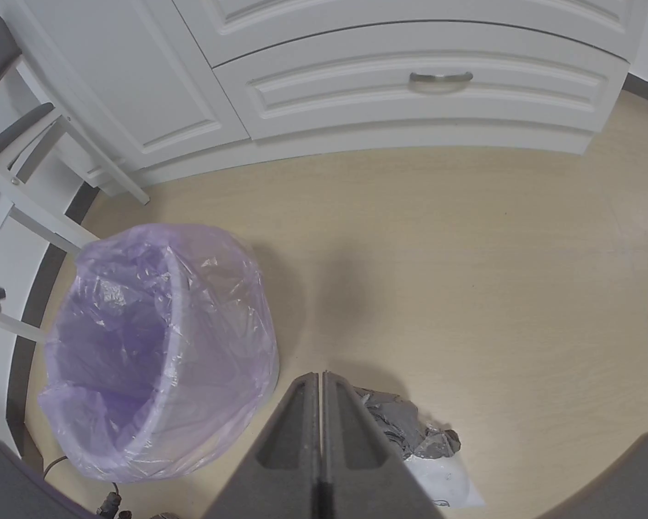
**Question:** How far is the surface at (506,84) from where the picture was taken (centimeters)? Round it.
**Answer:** 30 centimeters

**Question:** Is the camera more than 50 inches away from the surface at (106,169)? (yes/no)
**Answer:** no

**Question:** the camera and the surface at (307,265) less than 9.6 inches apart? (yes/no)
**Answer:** no

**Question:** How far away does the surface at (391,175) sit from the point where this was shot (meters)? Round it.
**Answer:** 0.46 meters

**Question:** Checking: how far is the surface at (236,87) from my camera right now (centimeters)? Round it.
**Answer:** 38 centimeters

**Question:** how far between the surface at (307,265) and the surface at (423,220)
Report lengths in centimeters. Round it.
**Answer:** 22 centimeters

